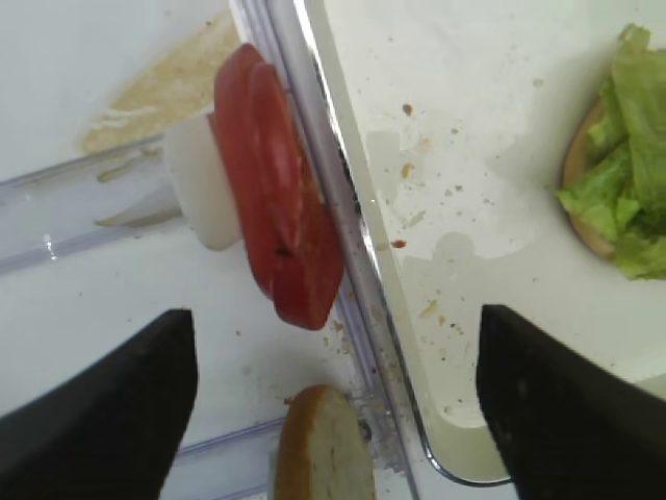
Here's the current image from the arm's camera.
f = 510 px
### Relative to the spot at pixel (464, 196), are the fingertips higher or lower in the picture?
Lower

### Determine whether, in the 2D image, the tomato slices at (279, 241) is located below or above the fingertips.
Above

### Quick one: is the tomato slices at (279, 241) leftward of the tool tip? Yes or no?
Yes

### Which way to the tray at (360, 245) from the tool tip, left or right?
right

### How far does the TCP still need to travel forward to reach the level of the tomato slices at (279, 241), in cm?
3

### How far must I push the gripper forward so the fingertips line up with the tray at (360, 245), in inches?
4

